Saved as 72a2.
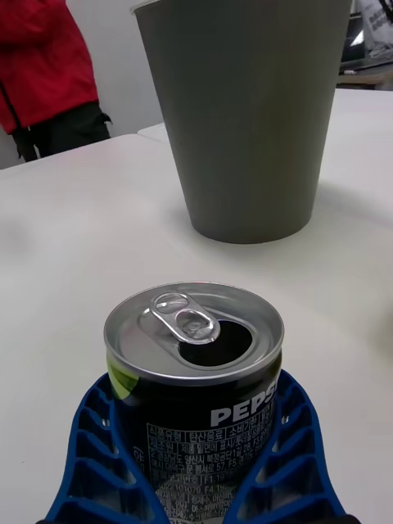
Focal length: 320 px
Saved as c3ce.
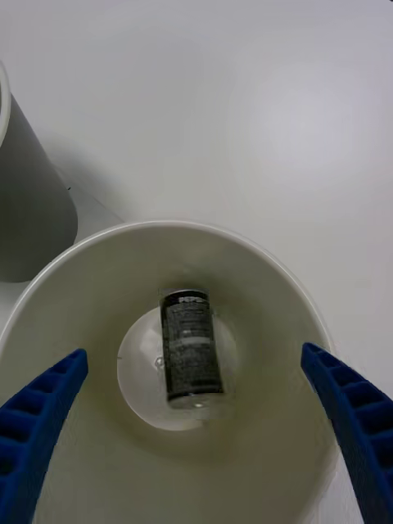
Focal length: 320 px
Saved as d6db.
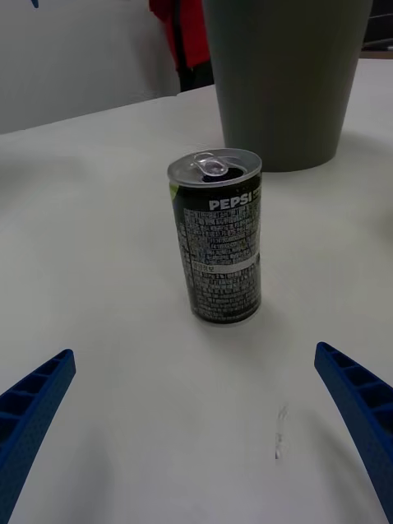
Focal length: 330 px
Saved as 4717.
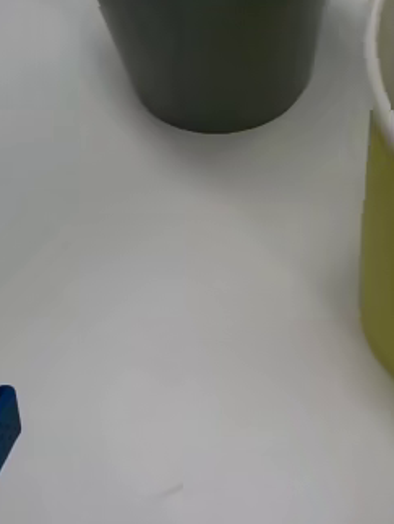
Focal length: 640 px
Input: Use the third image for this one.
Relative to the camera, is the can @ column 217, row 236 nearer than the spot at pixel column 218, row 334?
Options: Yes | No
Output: Yes
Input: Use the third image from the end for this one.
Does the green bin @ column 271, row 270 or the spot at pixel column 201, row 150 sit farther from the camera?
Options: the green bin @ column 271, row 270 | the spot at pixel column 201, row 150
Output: the spot at pixel column 201, row 150
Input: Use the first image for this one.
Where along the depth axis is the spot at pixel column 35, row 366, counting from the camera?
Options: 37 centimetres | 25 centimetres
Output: 25 centimetres
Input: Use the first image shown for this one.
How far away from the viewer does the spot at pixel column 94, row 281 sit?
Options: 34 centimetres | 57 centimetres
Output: 34 centimetres
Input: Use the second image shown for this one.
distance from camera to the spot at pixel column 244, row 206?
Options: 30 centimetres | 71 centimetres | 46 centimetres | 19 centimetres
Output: 46 centimetres
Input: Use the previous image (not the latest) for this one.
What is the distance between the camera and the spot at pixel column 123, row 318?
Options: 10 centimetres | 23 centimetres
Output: 23 centimetres
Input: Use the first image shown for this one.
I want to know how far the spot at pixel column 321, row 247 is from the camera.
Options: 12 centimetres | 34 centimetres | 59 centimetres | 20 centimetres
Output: 34 centimetres
